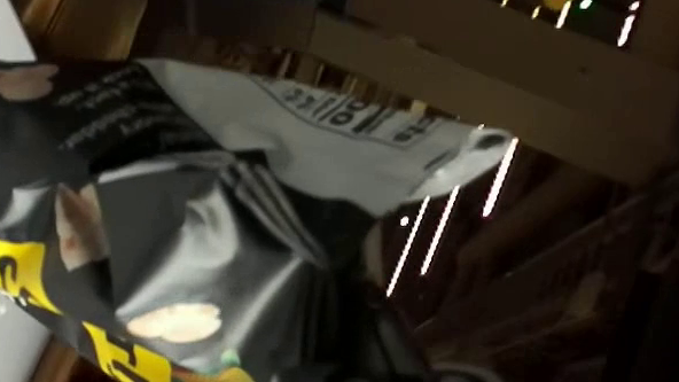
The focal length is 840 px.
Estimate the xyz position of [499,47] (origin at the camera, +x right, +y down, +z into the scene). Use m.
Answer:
(0.661, -0.603, 3.783)

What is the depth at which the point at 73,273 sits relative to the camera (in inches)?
6.54

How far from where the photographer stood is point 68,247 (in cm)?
16.5

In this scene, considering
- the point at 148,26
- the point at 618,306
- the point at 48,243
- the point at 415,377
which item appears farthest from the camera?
the point at 618,306

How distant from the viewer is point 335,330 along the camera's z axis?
0.151m

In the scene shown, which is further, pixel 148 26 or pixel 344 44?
pixel 344 44

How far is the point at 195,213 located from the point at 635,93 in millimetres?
3871

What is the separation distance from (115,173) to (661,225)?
378.4 centimetres

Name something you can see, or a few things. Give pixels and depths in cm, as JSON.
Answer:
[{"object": "packet", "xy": [88, 168], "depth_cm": 16.2}]

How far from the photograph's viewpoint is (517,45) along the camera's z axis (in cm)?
379.3

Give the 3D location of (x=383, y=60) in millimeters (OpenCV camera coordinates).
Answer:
(182, -573, 3843)

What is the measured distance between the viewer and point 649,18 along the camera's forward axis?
14.059 feet

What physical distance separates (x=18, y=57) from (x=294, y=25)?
5.912ft

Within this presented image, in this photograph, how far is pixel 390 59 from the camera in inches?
150.70

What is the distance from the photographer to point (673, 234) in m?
3.591

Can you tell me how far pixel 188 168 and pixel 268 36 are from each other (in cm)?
227.7

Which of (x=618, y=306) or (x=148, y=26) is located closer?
(x=148, y=26)

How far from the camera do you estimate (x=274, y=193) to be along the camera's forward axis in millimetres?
158
